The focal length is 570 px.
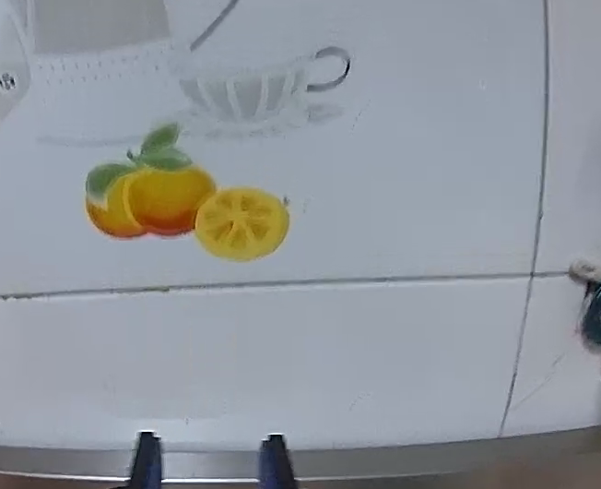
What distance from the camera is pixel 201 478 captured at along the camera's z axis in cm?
30.8

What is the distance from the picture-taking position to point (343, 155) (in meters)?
0.27

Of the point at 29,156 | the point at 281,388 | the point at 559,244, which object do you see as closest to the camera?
the point at 29,156

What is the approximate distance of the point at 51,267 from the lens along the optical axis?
27.9cm

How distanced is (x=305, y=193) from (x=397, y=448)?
16.5 cm

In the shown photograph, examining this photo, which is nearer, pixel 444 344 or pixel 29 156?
pixel 29 156

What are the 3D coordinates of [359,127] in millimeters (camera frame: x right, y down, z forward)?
(28, -54, 261)

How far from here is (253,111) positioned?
257mm

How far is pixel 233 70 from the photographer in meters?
0.25

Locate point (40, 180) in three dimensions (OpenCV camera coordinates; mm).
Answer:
(-128, -35, 262)

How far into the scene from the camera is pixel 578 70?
253mm

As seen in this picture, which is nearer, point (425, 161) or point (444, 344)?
point (425, 161)

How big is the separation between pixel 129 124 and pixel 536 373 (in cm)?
26.5

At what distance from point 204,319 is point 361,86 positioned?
14.3cm

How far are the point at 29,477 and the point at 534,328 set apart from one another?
317mm

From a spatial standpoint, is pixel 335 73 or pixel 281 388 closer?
pixel 335 73

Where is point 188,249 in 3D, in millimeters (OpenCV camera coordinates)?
(-56, 2, 280)

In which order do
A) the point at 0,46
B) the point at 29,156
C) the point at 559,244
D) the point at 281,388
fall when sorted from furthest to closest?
the point at 281,388 > the point at 559,244 > the point at 29,156 > the point at 0,46

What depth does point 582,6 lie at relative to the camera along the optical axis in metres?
0.24

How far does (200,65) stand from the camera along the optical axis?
9.73 inches

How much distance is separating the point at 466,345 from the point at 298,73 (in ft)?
0.56

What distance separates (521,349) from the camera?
0.31 m

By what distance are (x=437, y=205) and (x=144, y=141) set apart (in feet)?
0.47
